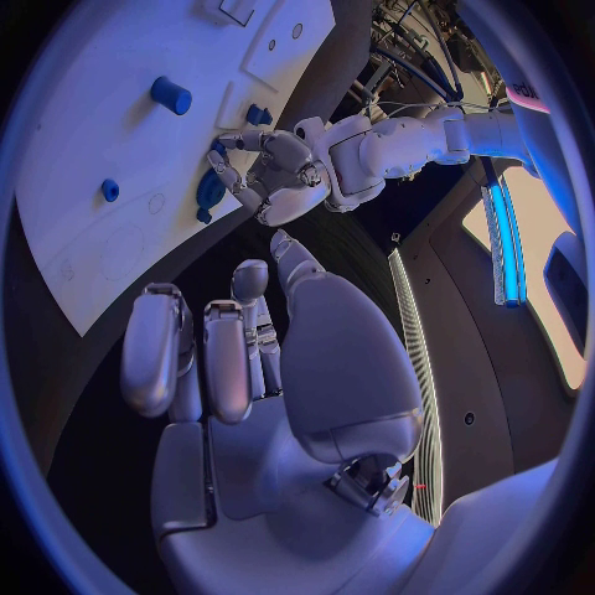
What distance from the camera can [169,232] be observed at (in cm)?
19.9

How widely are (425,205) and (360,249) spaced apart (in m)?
1.66

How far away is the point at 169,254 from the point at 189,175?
0.403ft

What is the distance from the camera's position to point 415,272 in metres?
2.07

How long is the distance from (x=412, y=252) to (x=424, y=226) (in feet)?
1.73

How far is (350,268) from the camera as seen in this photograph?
176.7 cm

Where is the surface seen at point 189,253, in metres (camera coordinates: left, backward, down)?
(0.211, -0.300, -0.072)

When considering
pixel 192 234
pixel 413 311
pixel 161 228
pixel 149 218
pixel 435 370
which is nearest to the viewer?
pixel 149 218

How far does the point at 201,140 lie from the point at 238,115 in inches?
2.29

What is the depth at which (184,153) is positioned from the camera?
14.1 centimetres

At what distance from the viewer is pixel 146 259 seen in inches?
7.07

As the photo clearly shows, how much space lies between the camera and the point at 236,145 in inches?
6.60

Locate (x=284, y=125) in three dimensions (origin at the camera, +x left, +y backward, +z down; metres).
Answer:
(0.018, -0.302, -0.308)

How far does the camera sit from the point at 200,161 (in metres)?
0.17

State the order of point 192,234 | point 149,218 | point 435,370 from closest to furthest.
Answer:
point 149,218 → point 192,234 → point 435,370

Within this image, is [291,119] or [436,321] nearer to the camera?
[291,119]

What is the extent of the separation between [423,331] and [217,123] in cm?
213.7

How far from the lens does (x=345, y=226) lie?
2156 millimetres

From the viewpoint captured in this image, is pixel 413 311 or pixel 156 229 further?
pixel 413 311

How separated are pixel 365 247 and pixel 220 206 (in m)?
2.33

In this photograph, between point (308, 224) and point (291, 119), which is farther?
point (308, 224)

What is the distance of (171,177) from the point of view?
0.482ft

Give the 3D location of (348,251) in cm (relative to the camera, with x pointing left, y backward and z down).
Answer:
(-67.6, -192.2, -44.6)
